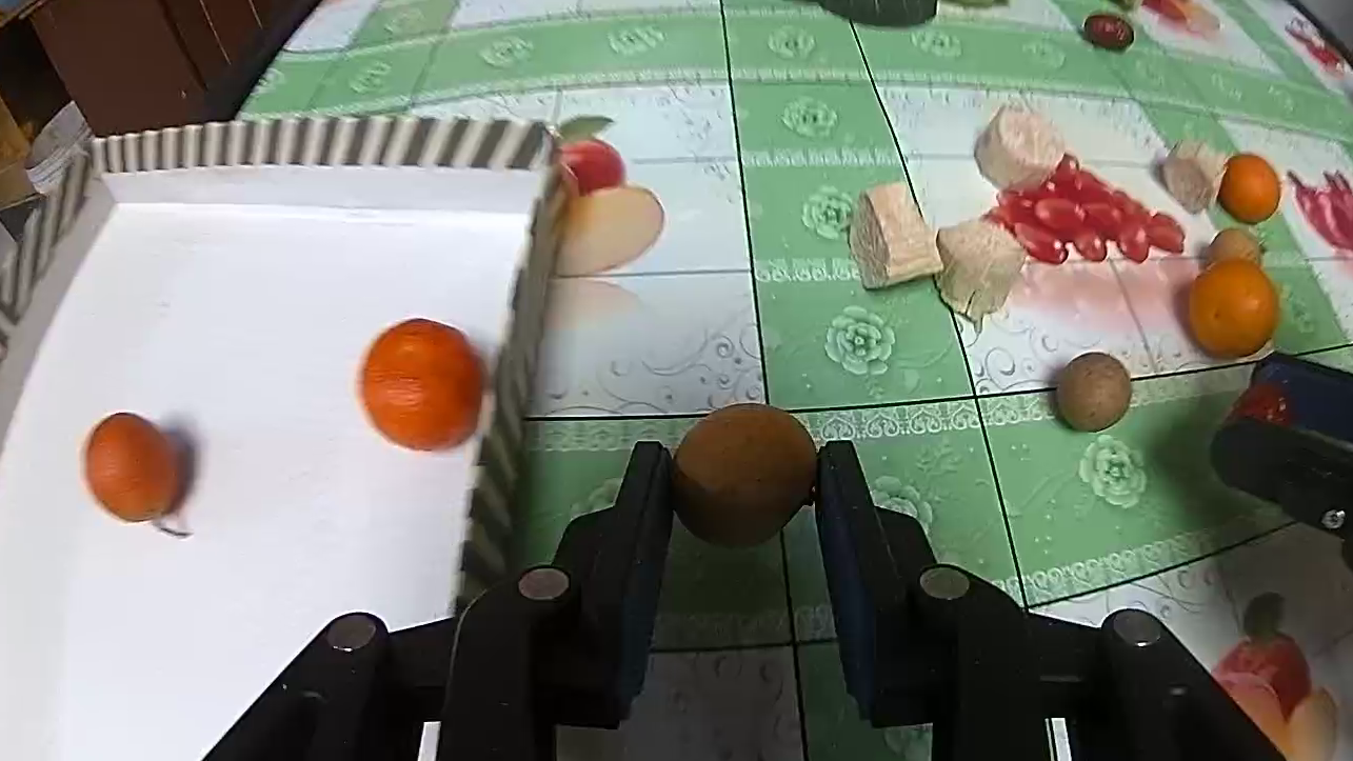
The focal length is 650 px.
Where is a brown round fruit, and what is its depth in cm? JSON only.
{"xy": [747, 459], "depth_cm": 11.0}
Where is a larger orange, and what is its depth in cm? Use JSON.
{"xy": [418, 383], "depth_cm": 13.6}
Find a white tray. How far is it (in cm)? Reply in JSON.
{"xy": [207, 279], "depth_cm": 17.0}
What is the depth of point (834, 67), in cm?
25.8
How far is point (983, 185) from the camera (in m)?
0.220
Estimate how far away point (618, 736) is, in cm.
11.6
